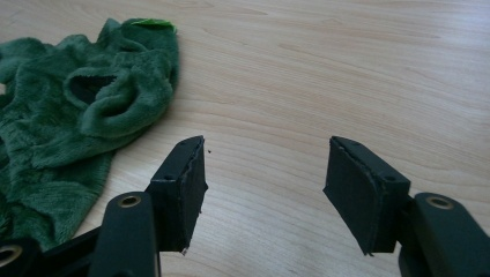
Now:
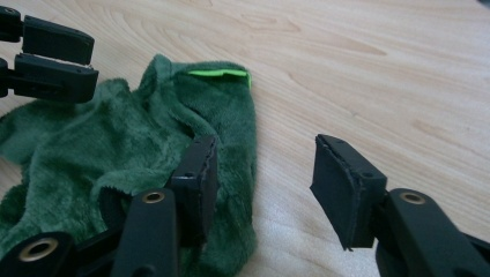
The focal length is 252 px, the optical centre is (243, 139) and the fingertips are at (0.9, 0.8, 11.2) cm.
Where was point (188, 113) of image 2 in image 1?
[130, 42]
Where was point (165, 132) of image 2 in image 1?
[114, 53]
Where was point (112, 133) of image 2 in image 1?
[76, 60]
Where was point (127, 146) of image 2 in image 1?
[88, 66]
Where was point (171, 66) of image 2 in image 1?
[119, 23]
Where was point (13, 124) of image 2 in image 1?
[0, 53]
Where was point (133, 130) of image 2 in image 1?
[92, 58]
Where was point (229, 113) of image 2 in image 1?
[159, 42]
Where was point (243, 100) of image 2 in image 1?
[169, 37]
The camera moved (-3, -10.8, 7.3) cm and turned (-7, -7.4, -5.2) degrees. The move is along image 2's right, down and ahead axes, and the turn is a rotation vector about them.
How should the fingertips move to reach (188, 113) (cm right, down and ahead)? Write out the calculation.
Same point in image 1: (130, 42)
Lens distortion: small
With the camera's turn undone = (130, 42) rotated by (7, 7.4, 5.2) degrees = (172, 2)
Disparity in y = 2 - 113 = -111 px
Pixels from centre = 2 - 139 = -137 px
Depth = (focal length · move down - pixels from centre · move ahead) / disparity = (252 · (-10.8) - (-137) · 7.3) / (-111) = (-2721.6 - (-1000.1)) / (-111) = -1721.5 / (-111) = 15.5 cm
Right of the camera = (x - centre x) · depth / focal length = (188 - 243) · 15.5 / 252 = -3.4 cm
Down from the camera = (y - centre y) · depth / focal length = (113 - 139) · 15.5 / 252 = -1.6 cm
From the fingertips = (right, down, depth) - fingertips = (-3.4, -1.6, 15.5) - (0.9, 0.8, 11.2) = (-4.3, -2.4, 4.3) cm
Would closing now pinch that exact spot? no
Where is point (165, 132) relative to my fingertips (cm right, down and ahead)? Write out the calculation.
Same point in image 1: (114, 53)
Lens distortion: small
With the camera's turn undone = (114, 53) rotated by (7, 7.4, 5.2) degrees = (157, 13)
Disparity in y = 13 - 132 = -119 px
Pixels from centre = 13 - 139 = -126 px
Depth = (focal length · move down - pixels from centre · move ahead) / disparity = (252 · (-10.8) - (-126) · 7.3) / (-119) = (-2721.6 - (-919.8)) / (-119) = -1801.8 / (-119) = 15.1 cm
Right of the camera = (x - centre x) · depth / focal length = (165 - 243) · 15.1 / 252 = -4.7 cm
Down from the camera = (y - centre y) · depth / focal length = (132 - 139) · 15.1 / 252 = -0.4 cm
From the fingertips = (right, down, depth) - fingertips = (-4.7, -0.4, 15.1) - (0.9, 0.8, 11.2) = (-5.6, -1.2, 3.9) cm
Would closing now pinch that exact spot? no
